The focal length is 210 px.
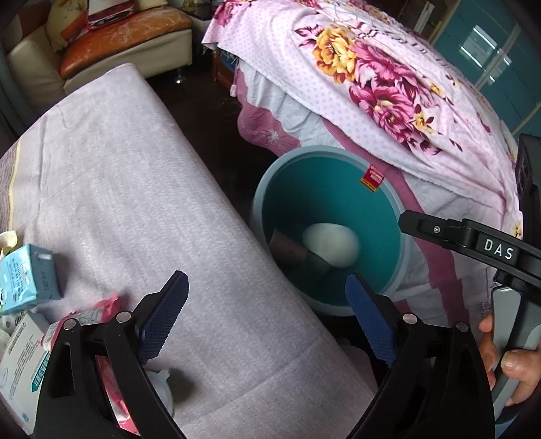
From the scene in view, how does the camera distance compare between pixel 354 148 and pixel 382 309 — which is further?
pixel 354 148

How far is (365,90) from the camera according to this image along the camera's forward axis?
0.866 ft

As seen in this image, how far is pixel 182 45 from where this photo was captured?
0.676 meters

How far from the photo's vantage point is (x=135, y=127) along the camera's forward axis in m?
0.186

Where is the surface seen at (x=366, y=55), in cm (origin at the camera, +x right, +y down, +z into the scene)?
(16.0, -26.8, 24.3)

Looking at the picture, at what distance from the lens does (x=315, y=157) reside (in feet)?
0.975

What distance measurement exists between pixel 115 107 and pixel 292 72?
1.018 feet

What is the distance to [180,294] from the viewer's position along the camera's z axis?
0.097 metres

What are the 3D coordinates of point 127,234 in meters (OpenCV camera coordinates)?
(-0.118, 0.013, 0.147)

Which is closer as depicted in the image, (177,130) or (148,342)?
(148,342)

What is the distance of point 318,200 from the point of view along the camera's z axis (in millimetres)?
411

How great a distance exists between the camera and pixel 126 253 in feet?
0.463

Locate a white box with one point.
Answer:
(19, 366)

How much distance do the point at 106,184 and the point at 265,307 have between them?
18.2 centimetres

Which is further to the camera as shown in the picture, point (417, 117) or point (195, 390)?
point (417, 117)

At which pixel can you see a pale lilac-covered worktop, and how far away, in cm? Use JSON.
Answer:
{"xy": [133, 186], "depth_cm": 16.2}

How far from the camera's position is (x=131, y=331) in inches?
2.42

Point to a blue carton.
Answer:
[26, 276]

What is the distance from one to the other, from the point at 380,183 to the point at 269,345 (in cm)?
28.1

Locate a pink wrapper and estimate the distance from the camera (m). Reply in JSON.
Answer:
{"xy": [105, 309], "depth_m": 0.106}

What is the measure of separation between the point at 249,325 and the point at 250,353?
22 mm
